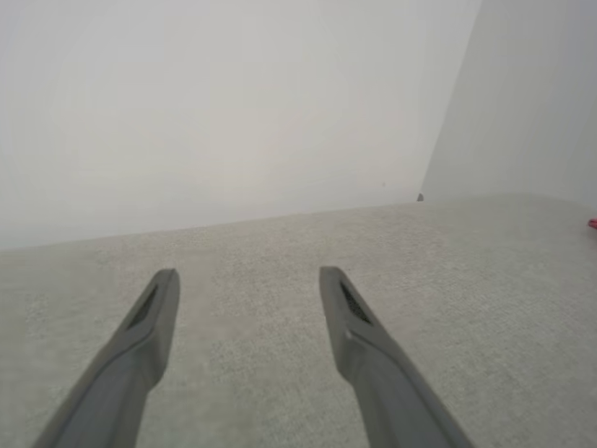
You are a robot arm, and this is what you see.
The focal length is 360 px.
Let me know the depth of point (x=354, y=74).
53.1 cm
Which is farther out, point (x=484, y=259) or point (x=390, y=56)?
point (x=390, y=56)
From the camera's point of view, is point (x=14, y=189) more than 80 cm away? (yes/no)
no
